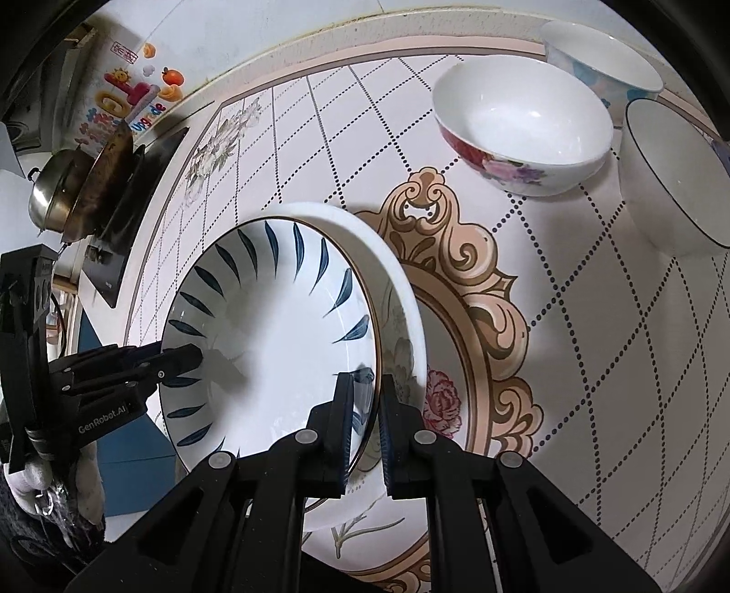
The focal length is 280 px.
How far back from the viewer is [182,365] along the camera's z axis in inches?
6.61

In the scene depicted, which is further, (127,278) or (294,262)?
(127,278)

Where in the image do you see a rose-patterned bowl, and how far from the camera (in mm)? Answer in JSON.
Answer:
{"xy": [525, 132], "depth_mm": 159}

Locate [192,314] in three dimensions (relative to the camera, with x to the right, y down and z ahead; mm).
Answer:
(-130, 4, 188)

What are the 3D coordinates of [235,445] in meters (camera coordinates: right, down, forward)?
(-0.089, 0.095, 0.167)

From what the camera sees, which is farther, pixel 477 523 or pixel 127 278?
pixel 127 278

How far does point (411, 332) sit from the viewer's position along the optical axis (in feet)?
0.40

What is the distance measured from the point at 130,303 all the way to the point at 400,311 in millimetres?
461

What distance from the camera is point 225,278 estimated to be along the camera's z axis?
0.18 meters

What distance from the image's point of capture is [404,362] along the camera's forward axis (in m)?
0.12

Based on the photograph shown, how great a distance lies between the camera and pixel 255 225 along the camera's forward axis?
6.39 inches

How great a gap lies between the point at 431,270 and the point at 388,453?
0.406 feet

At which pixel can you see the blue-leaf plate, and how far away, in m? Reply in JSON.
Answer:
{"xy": [274, 347], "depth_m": 0.173}

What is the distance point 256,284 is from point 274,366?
5.7 centimetres

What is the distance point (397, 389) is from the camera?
119mm

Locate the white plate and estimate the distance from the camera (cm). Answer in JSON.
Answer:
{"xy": [402, 292], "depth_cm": 12.9}

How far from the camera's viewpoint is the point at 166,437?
10.09 inches

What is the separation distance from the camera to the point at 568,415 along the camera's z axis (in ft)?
0.40

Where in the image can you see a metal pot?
[50, 196]

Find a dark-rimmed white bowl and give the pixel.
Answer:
(675,183)

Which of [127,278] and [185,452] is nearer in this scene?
[185,452]

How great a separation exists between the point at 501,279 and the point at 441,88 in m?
0.13
